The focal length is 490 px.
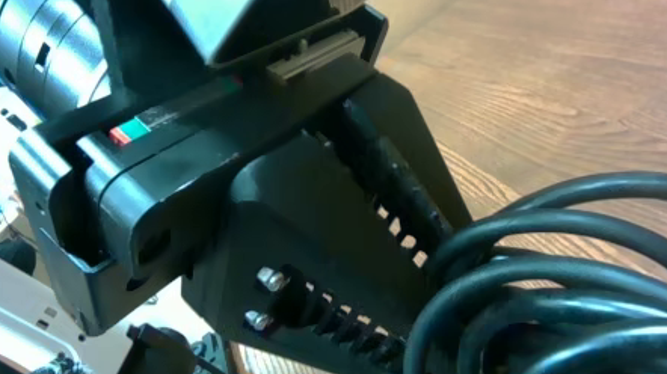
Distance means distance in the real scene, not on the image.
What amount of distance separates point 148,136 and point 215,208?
18 millimetres

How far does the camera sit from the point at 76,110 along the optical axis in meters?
0.087

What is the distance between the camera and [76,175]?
0.080m

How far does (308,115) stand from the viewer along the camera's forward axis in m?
0.100

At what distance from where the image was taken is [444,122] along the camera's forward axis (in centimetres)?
69.0

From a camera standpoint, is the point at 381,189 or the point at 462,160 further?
the point at 462,160

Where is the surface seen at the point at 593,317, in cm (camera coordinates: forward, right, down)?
(8.3, 4.3, 2.2)

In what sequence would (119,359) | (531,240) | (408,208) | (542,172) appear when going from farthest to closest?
(542,172), (531,240), (119,359), (408,208)

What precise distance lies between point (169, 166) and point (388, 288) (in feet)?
0.154

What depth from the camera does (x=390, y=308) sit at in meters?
0.096

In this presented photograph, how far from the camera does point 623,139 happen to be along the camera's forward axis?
0.501 m

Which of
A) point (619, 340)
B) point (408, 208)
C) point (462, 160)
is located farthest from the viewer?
point (462, 160)

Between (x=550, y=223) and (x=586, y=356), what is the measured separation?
0.071 feet

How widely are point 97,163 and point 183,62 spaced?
0.095 feet

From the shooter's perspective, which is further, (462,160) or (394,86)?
(462,160)

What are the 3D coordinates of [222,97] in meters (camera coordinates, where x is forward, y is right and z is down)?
(0.097, -0.022, -0.018)

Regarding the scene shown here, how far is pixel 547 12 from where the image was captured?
757 millimetres

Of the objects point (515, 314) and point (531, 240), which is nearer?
point (515, 314)

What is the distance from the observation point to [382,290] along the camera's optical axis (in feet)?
0.310

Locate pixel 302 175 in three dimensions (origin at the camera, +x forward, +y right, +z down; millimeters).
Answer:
(92, -6, -2)

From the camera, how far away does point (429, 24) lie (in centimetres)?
95.6

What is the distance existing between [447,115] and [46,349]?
1.835 feet

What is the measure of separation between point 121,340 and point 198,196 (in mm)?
351
